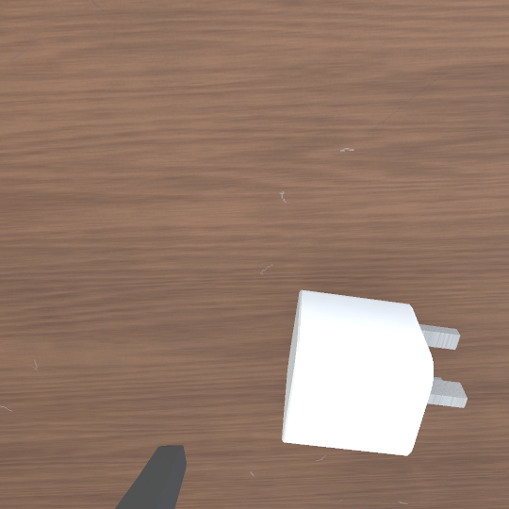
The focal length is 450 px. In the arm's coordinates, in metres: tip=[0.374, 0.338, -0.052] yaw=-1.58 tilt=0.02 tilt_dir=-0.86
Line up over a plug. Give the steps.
Plug: pixel (362, 374)
Spot straight below the gripper: (358, 391)
Offset right in the picture ≈ 0.001 m
Offset up in the picture ≈ 0.006 m
Picture right, in the arm's axes = (cos(yaw), sin(yaw)) = (cos(-1.58), sin(-1.58)) = (-0.009, -1.000)
Picture up, in the arm's axes = (-sin(yaw), cos(yaw)) = (1.000, -0.009)
Move = offset right * picture right + offset up * picture up = 0.001 * (-0.009, -1.000) + 0.006 * (1.000, -0.009) = (0.006, -0.001) m
Goal = tip + move = (0.374, 0.338) + (0.006, -0.001) = (0.380, 0.337) m
Distance to move = sqrt(0.006^2 + (-0.001)^2) = 0.006 m
Lined up to begin with (within 0.02 m)? 0.006 < 0.02, so yes
